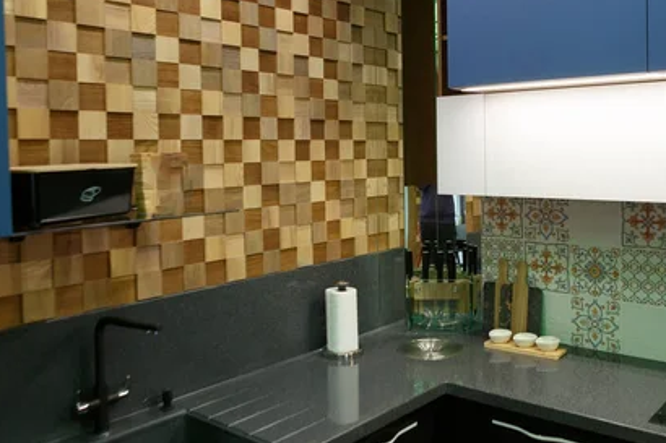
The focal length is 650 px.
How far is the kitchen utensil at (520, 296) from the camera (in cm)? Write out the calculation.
Endpoints: (519, 261), (519, 332)
True size: about 26.4 cm
Size in pixels = 332 - 261 = 71 px
Depth = focal length * true size / size in pixels = 650 * 26.4 / 71 = 241.7 cm
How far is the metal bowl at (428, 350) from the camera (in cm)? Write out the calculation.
Endpoints: (401, 348), (461, 348)
True size: about 21.5 cm
Size in pixels = 461 - 401 = 60 px
Depth = focal length * true size / size in pixels = 650 * 21.5 / 60 = 232.9 cm
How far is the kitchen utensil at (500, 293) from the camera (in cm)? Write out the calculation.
Endpoints: (503, 258), (499, 327)
True size: about 26.1 cm
Size in pixels = sqrt((503 - 499)^2 + (327 - 258)^2) = 69 px
Depth = focal length * true size / size in pixels = 650 * 26.1 / 69 = 245.9 cm
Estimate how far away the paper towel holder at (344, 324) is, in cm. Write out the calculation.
Endpoints: (340, 281), (342, 358)
True size: about 26.8 cm
Size in pixels = sqrt((342 - 340)^2 + (358 - 281)^2) = 77 px
Depth = focal length * true size / size in pixels = 650 * 26.8 / 77 = 226.2 cm
